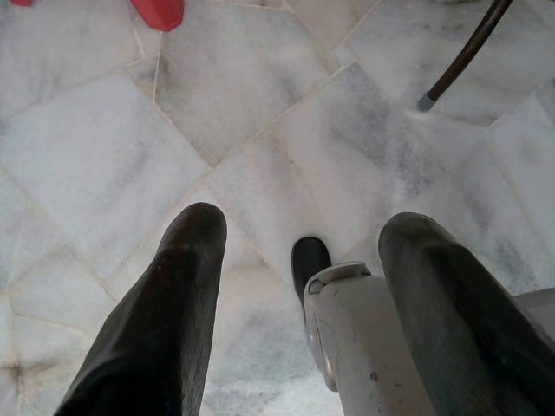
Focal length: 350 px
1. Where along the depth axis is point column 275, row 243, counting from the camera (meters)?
0.63
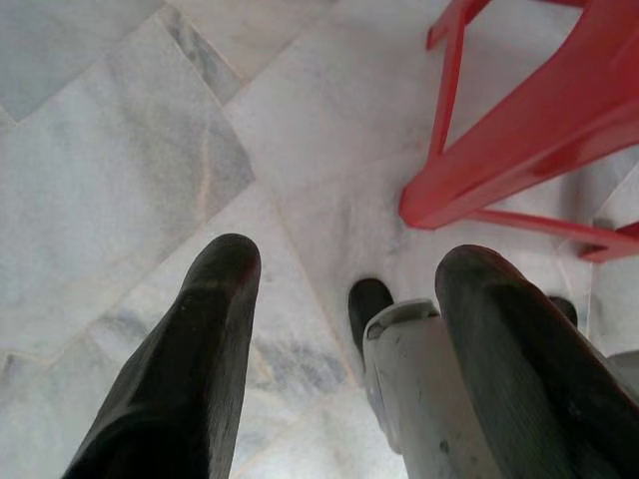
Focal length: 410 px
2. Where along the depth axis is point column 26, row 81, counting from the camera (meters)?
0.66
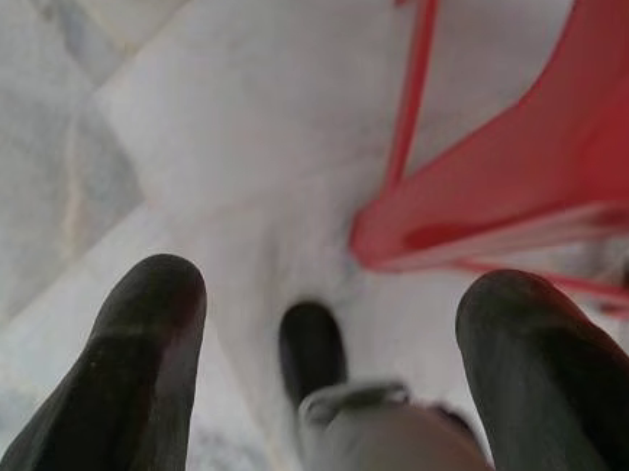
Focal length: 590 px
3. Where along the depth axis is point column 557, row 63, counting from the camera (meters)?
0.27
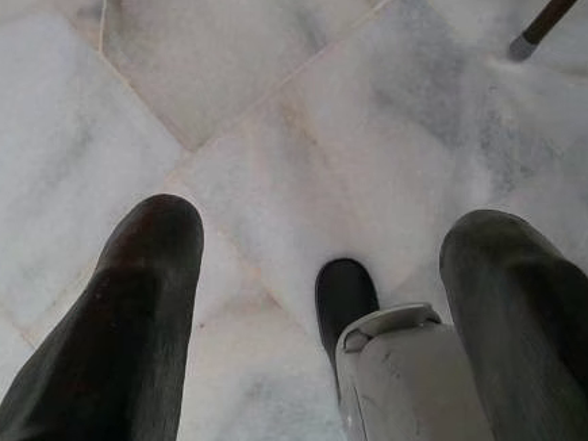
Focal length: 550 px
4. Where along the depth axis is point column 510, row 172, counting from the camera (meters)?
0.64
